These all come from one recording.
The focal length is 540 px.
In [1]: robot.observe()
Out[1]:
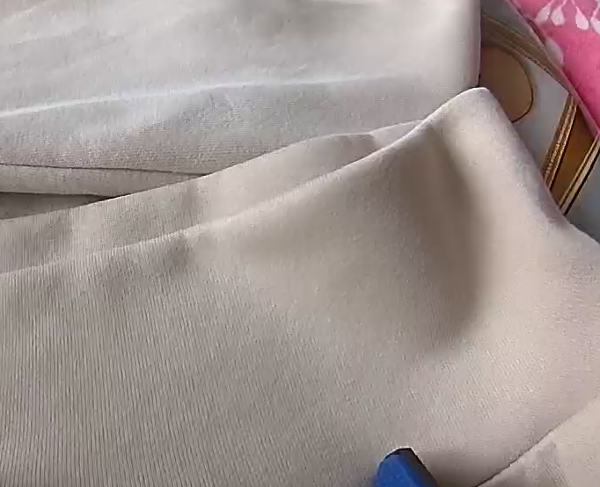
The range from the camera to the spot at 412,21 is twenty-three centimetres.
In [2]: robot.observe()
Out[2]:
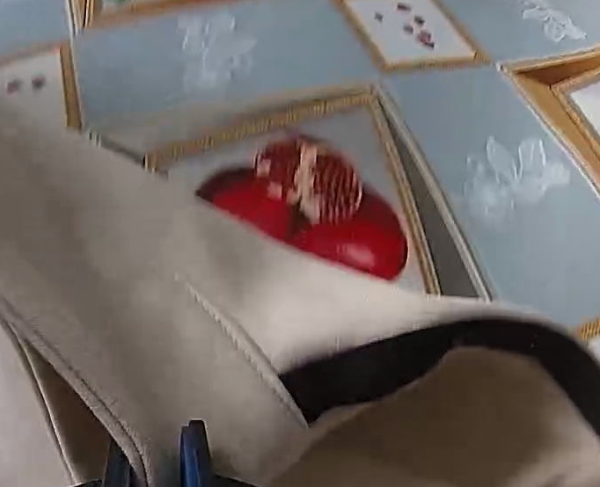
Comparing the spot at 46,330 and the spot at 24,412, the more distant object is the spot at 24,412.
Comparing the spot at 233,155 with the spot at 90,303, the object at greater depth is the spot at 233,155.
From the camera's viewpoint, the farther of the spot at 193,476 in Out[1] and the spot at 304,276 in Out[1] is the spot at 304,276 in Out[1].
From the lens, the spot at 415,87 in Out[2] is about twenty-six centimetres away.
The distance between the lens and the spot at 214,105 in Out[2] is twenty-three centimetres.
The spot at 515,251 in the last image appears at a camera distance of twenty-one centimetres.
